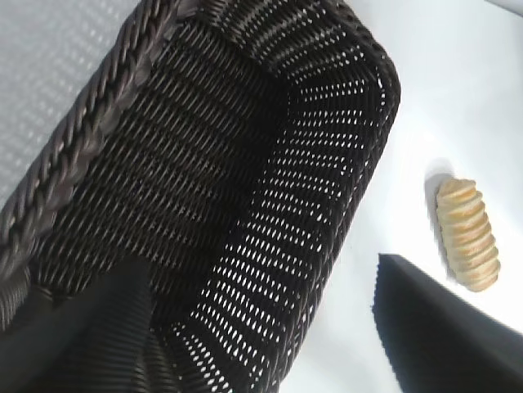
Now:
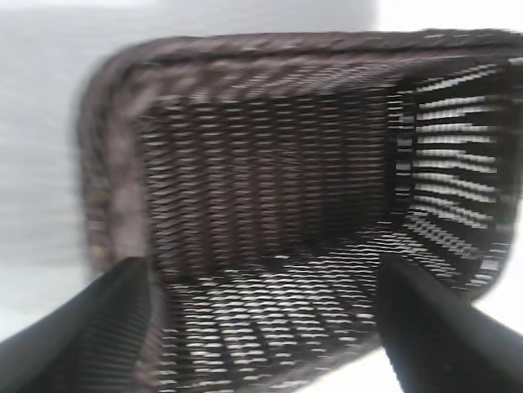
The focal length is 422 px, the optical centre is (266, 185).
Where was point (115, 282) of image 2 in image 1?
on the gripper
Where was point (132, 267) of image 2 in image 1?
on the gripper
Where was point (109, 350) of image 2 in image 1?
on the gripper
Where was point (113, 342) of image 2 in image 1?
on the gripper
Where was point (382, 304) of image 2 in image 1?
on the gripper
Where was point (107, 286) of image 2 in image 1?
on the gripper
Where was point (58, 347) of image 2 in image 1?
on the gripper
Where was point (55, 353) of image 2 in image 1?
on the gripper
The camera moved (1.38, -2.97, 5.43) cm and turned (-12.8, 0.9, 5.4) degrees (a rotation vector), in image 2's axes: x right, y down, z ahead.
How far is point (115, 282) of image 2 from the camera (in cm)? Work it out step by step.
Match in image 1: it moves with the camera, so can't triangulate
Depth by eye ≈ 9.6 cm
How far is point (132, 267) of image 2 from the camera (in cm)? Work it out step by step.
Match in image 1: it moves with the camera, so can't triangulate
Depth by eye ≈ 10.4 cm
